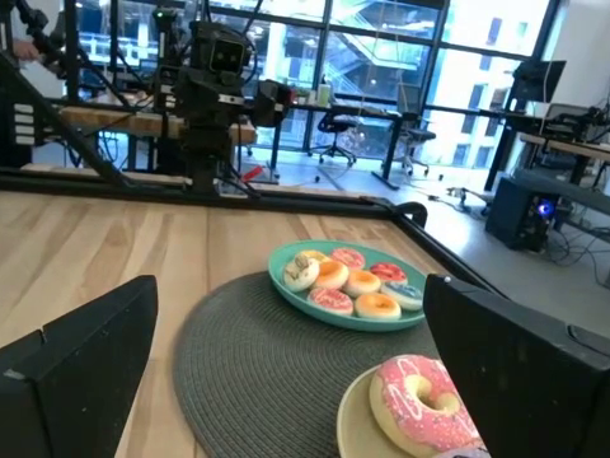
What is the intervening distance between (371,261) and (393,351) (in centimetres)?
17.6

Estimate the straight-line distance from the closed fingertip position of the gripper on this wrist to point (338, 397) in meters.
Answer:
0.259

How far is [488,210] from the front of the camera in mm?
4122

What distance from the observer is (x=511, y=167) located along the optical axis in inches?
167.81

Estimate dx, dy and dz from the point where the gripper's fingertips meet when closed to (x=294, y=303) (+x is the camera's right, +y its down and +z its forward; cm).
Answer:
(-1.1, 5.8, 31.8)

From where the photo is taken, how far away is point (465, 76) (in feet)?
15.186

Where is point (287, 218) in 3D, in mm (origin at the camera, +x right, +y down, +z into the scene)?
(-32, -19, 740)

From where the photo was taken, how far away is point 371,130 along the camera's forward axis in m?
4.559

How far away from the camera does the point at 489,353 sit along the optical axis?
9.1cm

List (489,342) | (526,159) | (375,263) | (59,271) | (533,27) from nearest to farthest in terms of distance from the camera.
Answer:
(489,342), (59,271), (375,263), (526,159), (533,27)

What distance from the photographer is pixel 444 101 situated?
4.670 metres

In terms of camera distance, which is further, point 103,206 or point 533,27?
point 533,27

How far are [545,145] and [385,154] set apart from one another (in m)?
1.547

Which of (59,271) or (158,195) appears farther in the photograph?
(158,195)

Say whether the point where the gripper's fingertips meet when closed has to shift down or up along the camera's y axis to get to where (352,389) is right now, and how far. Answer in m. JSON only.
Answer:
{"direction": "down", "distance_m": 0.101}

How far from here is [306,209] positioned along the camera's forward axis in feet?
2.546

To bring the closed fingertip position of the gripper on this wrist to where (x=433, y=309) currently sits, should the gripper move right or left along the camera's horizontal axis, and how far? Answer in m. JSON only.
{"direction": "right", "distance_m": 0.036}

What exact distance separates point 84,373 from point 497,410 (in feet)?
0.267

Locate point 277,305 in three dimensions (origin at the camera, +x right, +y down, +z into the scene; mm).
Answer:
(-31, 83, 450)

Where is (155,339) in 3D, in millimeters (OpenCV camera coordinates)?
(-136, 100, 365)

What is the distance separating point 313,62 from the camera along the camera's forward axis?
433.1cm

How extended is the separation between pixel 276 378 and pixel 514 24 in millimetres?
5262

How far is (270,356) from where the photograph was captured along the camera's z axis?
37.0cm

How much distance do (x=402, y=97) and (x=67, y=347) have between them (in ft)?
15.790

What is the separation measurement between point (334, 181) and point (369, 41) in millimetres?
1541

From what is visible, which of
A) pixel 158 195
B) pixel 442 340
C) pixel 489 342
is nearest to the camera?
pixel 489 342

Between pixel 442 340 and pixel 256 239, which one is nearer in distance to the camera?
pixel 442 340
